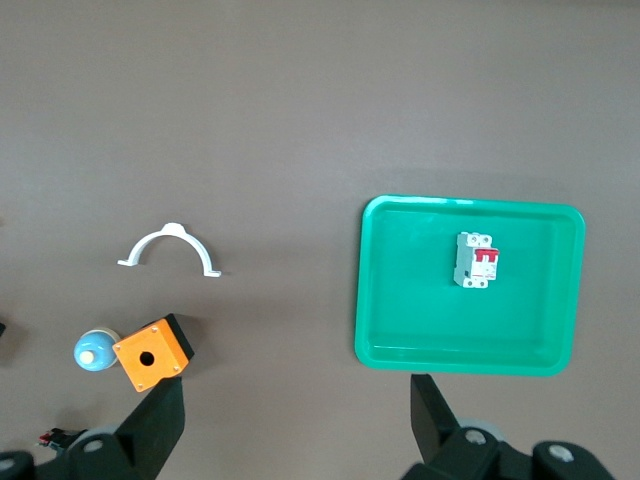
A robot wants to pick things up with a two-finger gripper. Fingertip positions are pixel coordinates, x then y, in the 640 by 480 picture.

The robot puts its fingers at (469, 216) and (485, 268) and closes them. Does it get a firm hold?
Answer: No

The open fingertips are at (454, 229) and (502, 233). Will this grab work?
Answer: No

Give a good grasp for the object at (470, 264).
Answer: [[452, 259], [500, 260]]

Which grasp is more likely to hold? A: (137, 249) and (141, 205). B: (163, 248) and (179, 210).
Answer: B

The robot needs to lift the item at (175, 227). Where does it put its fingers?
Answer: [[173, 241], [175, 216]]

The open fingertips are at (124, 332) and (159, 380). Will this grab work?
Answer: Yes

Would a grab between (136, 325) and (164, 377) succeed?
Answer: Yes

